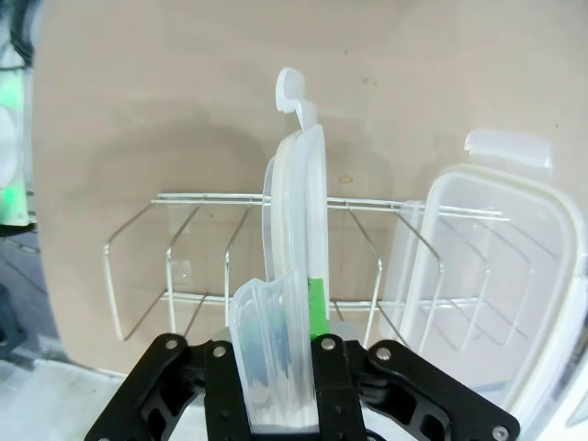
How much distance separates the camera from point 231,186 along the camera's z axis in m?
0.255

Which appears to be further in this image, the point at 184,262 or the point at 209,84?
the point at 184,262

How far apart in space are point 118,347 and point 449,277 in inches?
13.20

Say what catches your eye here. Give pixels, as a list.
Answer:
- clear plastic lid (299, 266)
- wire rack (185, 239)

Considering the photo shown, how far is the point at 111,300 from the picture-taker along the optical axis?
28.0 centimetres

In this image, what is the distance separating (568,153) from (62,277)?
1.724 ft

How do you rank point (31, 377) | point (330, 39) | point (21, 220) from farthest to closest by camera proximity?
1. point (31, 377)
2. point (21, 220)
3. point (330, 39)

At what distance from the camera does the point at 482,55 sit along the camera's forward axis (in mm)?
228

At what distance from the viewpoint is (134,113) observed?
0.766ft

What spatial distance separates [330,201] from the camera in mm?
261

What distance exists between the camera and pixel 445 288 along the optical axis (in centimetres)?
29.0

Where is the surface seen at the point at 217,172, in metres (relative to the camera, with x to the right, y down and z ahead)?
(-0.059, -0.043, 0.251)

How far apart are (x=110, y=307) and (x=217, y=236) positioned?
0.442ft

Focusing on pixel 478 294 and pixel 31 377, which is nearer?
pixel 478 294

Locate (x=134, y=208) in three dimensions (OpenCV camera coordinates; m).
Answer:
(-0.132, -0.016, 0.256)

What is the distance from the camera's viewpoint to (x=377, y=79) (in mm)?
234

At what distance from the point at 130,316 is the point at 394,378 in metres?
0.273

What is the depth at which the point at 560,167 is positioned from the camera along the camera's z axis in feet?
0.851
